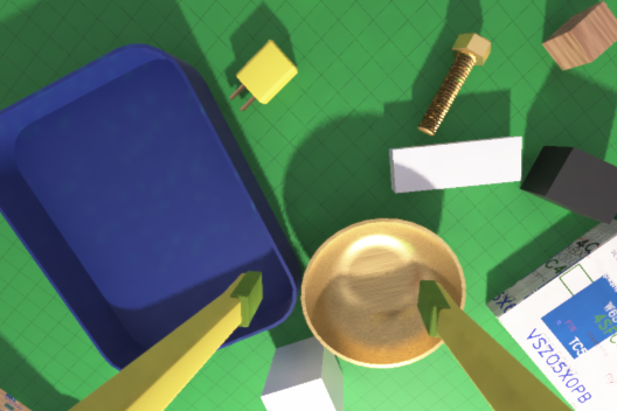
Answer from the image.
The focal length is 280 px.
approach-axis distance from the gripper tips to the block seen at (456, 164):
105 mm
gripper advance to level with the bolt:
109 mm
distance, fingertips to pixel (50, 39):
317 mm
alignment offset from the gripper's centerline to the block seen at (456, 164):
95 mm to the right; 53 mm up
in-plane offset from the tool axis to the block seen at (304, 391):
32 mm to the left; 136 mm down
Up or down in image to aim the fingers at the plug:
Up
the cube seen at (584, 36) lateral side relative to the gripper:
Right
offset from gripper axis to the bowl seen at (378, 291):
35 mm to the right; 74 mm down
